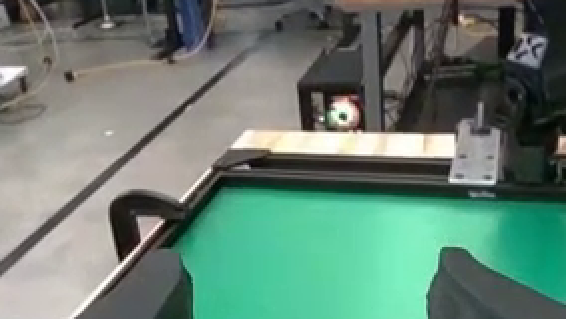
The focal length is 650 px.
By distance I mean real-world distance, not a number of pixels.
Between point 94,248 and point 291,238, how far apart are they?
1905mm

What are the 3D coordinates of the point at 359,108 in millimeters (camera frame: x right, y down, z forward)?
(278, -185, 2394)

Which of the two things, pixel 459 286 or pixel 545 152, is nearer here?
pixel 459 286

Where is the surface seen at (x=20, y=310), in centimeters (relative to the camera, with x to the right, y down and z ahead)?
(-88.3, 50.7, 211.5)

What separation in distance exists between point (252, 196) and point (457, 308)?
2.369 feet

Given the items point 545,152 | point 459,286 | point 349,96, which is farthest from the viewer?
point 349,96

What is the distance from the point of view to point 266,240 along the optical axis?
0.709m

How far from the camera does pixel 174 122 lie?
3566mm

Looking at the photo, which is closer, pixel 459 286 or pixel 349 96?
pixel 459 286

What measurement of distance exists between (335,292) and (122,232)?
29.2 cm

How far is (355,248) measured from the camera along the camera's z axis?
0.674 m

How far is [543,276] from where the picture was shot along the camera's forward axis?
59.8 cm

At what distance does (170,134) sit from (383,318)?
2.928m

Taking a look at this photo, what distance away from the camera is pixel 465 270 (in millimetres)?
98

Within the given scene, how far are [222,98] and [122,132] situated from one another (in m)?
0.644

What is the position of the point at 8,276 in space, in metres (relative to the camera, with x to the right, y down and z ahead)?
(-1.013, 0.431, 2.320)

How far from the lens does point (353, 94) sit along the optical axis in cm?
238.0

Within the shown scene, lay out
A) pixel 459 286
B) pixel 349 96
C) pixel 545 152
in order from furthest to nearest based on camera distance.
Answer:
pixel 349 96 → pixel 545 152 → pixel 459 286

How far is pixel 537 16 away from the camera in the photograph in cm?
64.0

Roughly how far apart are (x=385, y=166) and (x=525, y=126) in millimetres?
190

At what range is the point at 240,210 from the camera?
78.1 centimetres

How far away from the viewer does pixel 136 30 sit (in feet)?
18.140
